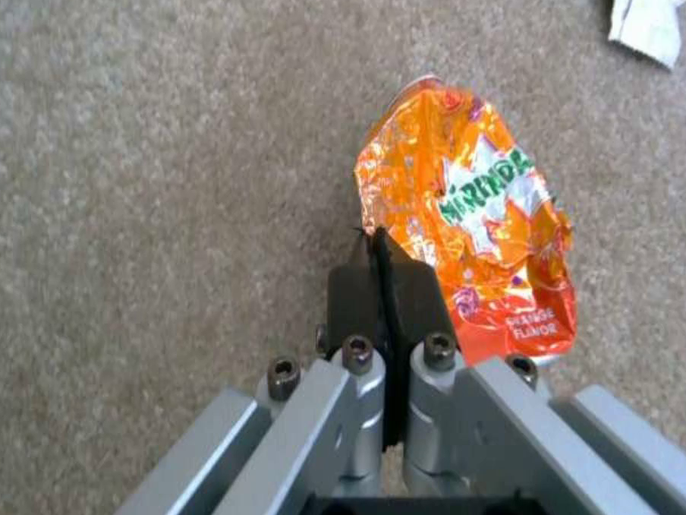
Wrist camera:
Is the orange wrapper @ column 470, row 212 less than 200 mm away from where the picture was taken? Answer yes or no.
Yes.
Estimate the camera's range to the spot at pixel column 113, row 497. Report lengths in mm. Roughly is fine.
130 mm.
Which is closer to the camera if you compare the spot at pixel column 642, row 286 and the spot at pixel column 9, row 431?
The spot at pixel column 9, row 431.
